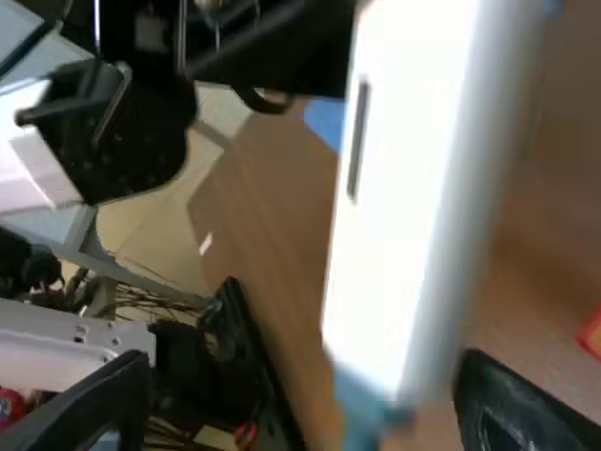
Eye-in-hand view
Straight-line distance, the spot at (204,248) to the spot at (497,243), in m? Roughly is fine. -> That's roughly 0.57 m.
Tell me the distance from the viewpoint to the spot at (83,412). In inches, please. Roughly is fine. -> About 3 in.
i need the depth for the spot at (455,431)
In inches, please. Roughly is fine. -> The spot at (455,431) sits about 13 in away.
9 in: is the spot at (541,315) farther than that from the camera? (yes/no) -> Yes
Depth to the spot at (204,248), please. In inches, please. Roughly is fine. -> That's 32 in.
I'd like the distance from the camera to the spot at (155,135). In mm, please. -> 215 mm or so.
